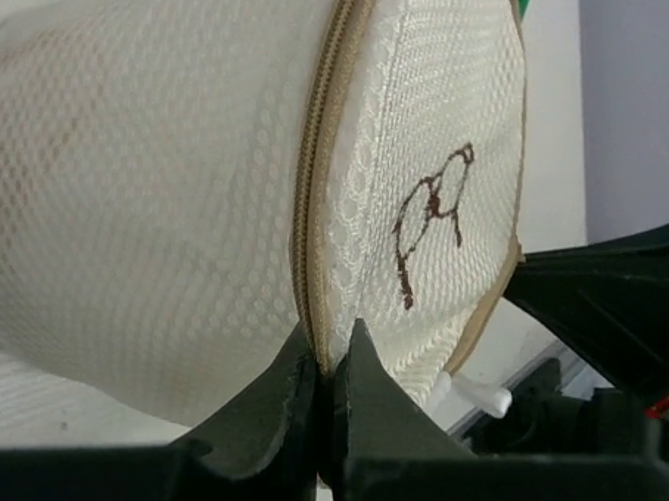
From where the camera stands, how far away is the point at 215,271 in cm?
13.1

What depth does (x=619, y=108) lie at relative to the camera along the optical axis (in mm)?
731

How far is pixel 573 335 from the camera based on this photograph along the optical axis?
25.7 centimetres

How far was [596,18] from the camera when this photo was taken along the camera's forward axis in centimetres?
72.6

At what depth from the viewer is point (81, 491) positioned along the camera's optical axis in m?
0.033

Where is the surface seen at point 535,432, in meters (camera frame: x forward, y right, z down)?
(0.529, 0.187, 0.169)

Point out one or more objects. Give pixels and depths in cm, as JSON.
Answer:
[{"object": "laundry bag", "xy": [145, 235], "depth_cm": 13.9}]

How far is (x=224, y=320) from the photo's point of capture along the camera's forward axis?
0.133 metres

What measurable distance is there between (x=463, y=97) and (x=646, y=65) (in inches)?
26.45

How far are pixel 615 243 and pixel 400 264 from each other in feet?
0.444

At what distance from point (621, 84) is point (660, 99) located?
0.054 metres

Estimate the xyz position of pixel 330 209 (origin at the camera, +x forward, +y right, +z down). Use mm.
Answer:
(111, -1, -8)

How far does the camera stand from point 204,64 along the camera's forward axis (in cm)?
13.0

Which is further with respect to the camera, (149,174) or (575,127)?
(575,127)

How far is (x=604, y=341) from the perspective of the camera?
251 mm

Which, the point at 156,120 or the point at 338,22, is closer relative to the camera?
the point at 338,22

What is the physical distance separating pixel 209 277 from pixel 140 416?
0.553 feet

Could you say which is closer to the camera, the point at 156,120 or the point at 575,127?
the point at 156,120
